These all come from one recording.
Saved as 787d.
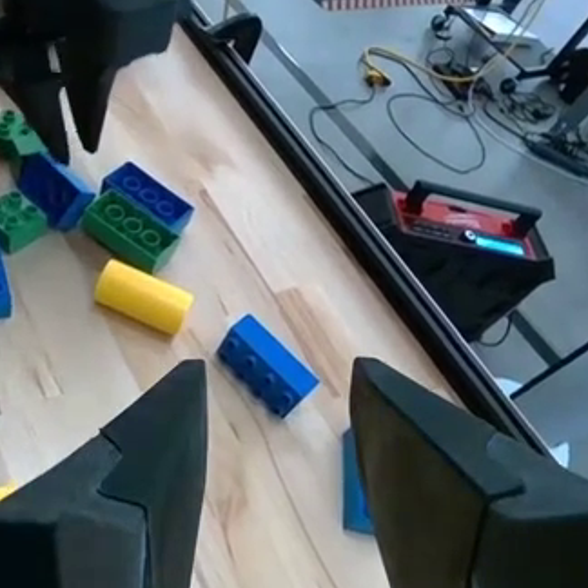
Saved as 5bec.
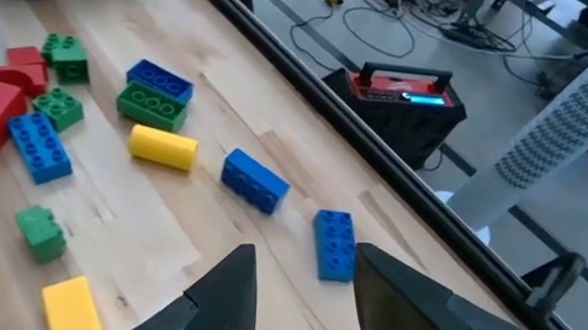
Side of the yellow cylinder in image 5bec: left.
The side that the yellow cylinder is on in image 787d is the left.
